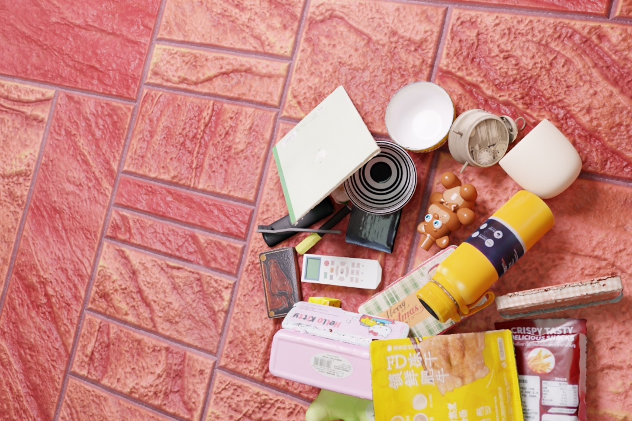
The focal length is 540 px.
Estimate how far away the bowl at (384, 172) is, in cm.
90.1
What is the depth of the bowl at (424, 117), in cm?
91.4
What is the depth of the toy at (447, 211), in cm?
88.5
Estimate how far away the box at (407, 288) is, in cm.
89.3
